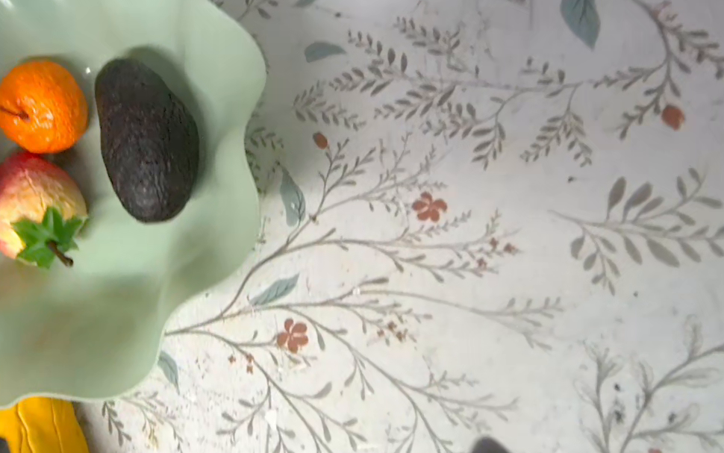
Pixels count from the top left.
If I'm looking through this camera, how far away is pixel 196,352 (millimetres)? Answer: About 262 mm.
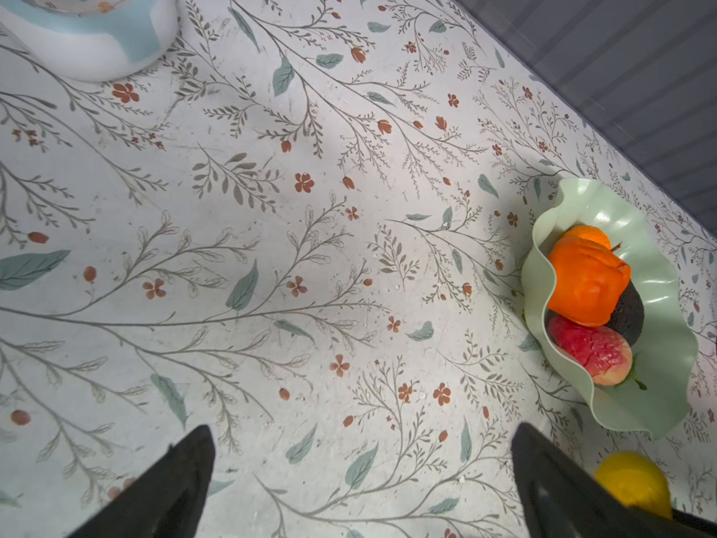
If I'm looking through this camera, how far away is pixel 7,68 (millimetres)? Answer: About 182 mm.
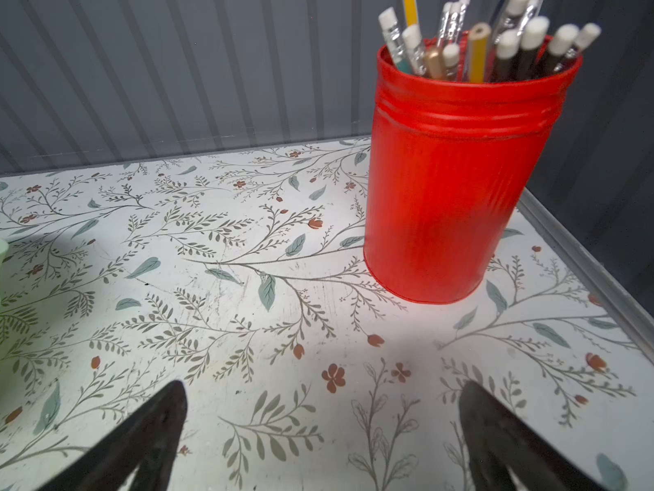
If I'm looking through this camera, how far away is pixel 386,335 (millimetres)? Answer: About 208 mm.
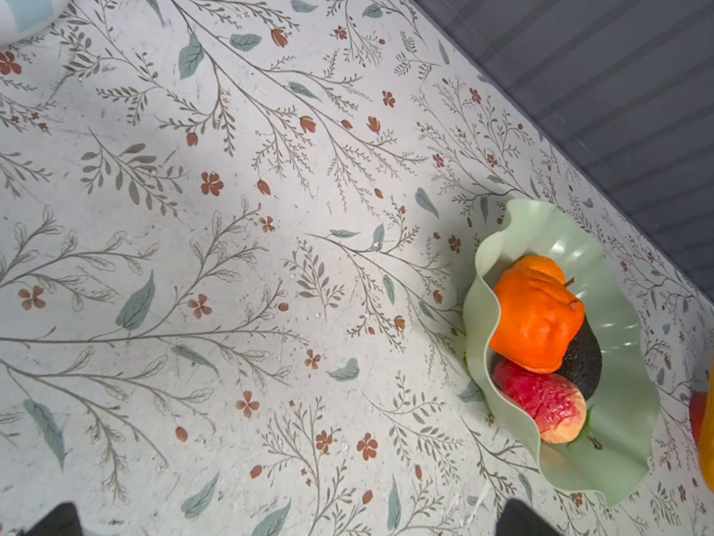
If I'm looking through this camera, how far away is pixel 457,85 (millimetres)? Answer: About 495 mm.
